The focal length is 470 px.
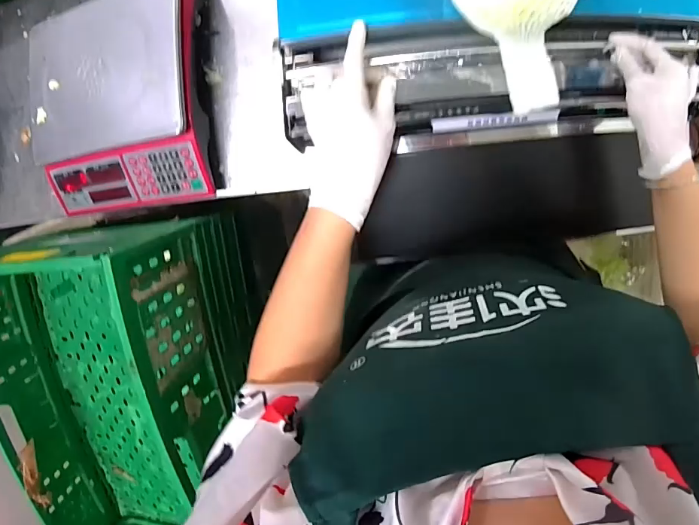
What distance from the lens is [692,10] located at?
35.2 cm

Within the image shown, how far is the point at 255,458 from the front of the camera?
10.89 inches

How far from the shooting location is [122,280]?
0.426m

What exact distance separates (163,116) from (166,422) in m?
0.362

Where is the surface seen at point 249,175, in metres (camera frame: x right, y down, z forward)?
(-0.147, -0.123, 0.657)

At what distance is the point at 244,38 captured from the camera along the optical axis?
595 millimetres

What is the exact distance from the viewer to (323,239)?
1.324 feet

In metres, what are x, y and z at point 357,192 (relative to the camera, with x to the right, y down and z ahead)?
(0.007, -0.060, 0.398)

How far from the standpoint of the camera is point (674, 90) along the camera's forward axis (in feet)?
1.033

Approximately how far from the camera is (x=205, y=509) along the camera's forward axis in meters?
0.236

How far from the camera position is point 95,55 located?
0.519m

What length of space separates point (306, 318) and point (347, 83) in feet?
0.692

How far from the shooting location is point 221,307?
0.648 meters

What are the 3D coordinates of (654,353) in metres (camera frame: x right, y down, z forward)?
(0.177, 0.059, 0.228)

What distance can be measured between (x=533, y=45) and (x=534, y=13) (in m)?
0.044
